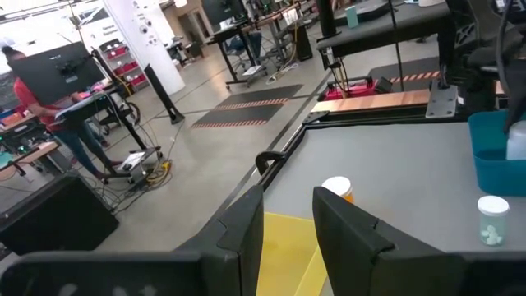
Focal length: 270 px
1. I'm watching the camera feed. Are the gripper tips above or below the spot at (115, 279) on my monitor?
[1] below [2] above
[2] above
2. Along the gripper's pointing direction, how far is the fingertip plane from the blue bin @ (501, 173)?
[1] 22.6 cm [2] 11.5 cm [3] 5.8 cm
[1] 22.6 cm
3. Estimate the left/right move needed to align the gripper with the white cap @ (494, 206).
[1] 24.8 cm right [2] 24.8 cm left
[1] 24.8 cm right
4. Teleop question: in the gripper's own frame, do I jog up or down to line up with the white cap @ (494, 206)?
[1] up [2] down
[2] down
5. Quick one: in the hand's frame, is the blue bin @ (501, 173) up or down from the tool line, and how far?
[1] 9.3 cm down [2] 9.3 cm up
[1] 9.3 cm down
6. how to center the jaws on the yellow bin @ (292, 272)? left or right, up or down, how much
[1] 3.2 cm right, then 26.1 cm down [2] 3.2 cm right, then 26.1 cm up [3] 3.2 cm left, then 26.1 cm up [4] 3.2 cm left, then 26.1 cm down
[1] 3.2 cm right, then 26.1 cm down
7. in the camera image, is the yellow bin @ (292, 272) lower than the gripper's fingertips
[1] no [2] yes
[2] yes
